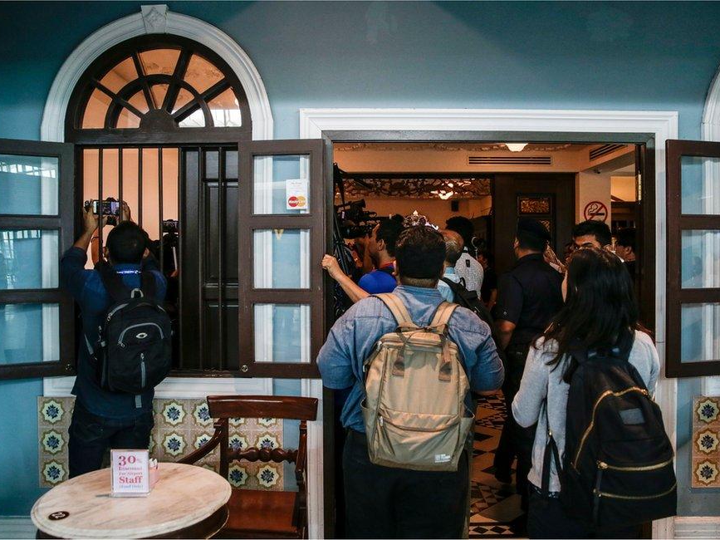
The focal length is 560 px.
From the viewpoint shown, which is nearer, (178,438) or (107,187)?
(178,438)

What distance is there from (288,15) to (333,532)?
2.85 m

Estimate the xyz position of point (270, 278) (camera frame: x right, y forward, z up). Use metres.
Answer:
(-0.49, 3.04, -0.05)

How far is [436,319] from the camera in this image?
2.01 metres

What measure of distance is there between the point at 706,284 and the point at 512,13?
184 cm

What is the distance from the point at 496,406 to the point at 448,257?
12.3 feet

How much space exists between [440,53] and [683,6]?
1.38 m

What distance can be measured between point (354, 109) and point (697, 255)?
6.80 feet

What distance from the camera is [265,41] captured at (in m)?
3.05

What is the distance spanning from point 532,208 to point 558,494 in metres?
5.98

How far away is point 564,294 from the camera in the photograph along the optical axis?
2059 millimetres

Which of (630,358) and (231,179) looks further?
(231,179)

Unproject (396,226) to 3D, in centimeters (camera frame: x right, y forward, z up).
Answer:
(20, 313, 24)

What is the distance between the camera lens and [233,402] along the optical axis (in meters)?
2.79

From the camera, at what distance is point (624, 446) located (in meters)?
1.69

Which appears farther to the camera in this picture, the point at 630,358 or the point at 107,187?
the point at 107,187

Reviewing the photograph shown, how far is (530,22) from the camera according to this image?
3.10 meters

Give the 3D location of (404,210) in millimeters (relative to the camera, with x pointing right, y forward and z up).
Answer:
(1011, 12725, 1348)

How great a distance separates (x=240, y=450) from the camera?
2.76m

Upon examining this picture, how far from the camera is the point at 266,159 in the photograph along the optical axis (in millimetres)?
3005

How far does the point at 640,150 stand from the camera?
3187mm

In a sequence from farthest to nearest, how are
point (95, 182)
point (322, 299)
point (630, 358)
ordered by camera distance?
1. point (95, 182)
2. point (322, 299)
3. point (630, 358)

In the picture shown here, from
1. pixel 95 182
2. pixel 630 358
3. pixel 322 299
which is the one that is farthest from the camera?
pixel 95 182
